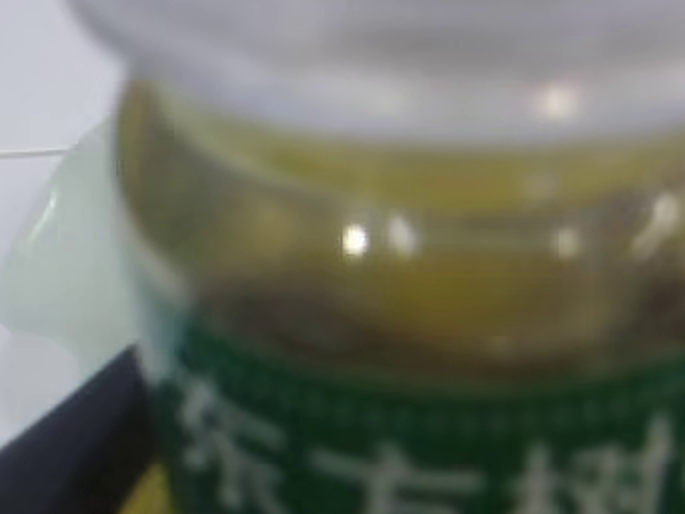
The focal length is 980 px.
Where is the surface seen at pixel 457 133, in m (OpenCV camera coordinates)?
(0.039, -0.042, 0.333)

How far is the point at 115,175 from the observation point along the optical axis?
0.274 m

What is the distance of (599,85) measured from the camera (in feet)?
1.253

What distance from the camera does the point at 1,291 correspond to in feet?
1.064

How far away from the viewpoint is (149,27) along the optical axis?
452 mm

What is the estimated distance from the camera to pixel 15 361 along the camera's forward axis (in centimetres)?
29.9

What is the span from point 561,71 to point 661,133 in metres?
0.047

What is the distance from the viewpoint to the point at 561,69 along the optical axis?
378 mm

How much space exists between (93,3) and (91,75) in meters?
0.070

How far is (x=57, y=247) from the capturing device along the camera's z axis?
0.834ft

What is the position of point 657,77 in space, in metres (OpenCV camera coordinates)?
(0.133, -0.076, 0.403)

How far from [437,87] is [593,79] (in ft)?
0.277

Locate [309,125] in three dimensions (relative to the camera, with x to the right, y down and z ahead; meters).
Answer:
(-0.011, -0.044, 0.325)

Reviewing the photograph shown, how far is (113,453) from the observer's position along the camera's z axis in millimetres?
100

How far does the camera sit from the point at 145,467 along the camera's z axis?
11.0 cm
